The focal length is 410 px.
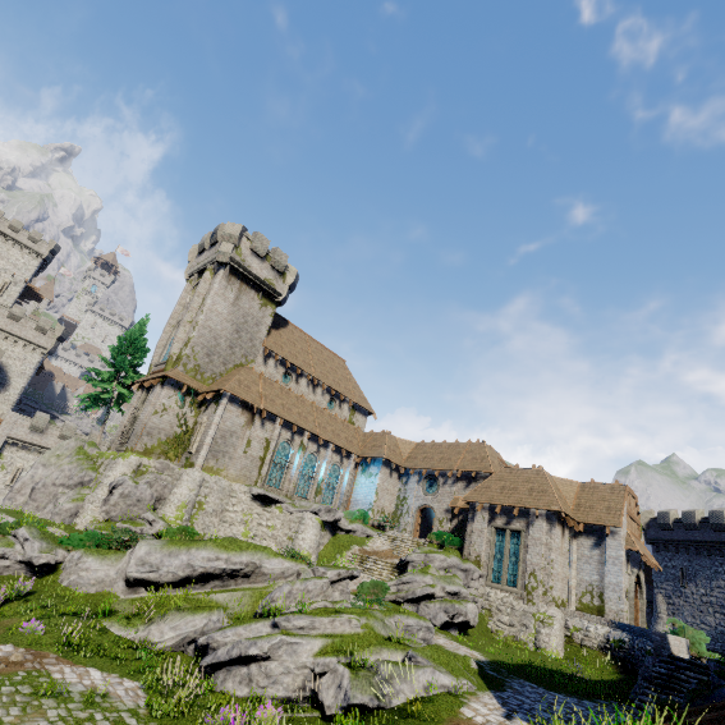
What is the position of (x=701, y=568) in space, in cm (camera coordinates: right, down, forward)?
(3205, 1958, 3810)

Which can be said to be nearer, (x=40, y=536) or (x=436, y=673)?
(x=436, y=673)

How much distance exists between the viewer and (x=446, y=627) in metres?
20.1

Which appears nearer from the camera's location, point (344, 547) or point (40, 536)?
point (40, 536)

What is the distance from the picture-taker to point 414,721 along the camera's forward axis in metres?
8.62

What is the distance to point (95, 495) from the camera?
2450cm

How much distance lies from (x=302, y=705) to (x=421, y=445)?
2954 centimetres

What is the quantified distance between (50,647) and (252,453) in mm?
18911

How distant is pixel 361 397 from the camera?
44932 mm

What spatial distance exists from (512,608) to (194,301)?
3125 centimetres

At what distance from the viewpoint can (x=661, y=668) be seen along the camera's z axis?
14491 millimetres

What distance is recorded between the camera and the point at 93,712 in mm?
8906

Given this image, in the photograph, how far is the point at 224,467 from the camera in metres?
28.6

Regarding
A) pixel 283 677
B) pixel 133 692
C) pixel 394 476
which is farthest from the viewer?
pixel 394 476

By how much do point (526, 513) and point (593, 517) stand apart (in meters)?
4.38

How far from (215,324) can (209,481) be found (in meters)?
12.6

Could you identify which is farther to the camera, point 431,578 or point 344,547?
point 344,547

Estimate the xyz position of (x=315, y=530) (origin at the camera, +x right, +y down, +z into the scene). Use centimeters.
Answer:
(-319, 1126, 2686)

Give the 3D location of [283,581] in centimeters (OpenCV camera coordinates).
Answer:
(-346, 953, 1734)

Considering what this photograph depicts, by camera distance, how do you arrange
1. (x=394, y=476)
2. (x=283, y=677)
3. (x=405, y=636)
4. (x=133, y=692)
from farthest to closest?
(x=394, y=476) → (x=405, y=636) → (x=283, y=677) → (x=133, y=692)

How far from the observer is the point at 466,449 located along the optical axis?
1425 inches

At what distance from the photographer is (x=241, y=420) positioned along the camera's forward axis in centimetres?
3008

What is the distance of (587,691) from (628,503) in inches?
659
